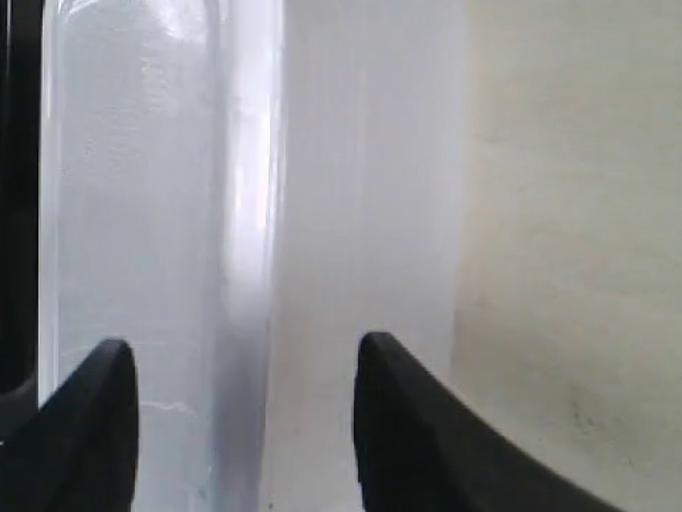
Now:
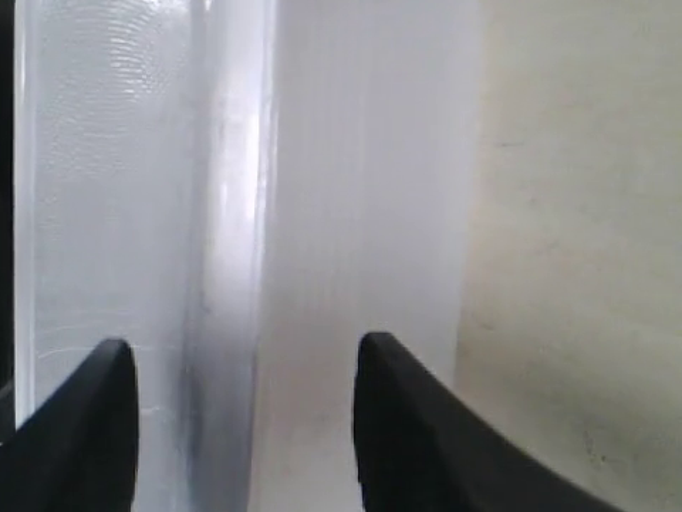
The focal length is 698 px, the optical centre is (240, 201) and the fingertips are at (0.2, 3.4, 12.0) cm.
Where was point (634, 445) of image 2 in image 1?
[617, 410]
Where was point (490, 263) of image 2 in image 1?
[482, 247]
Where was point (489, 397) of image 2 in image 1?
[485, 369]
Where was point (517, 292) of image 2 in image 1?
[507, 272]
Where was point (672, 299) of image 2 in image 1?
[647, 275]
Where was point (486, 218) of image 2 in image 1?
[475, 207]
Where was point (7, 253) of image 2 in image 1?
[32, 255]
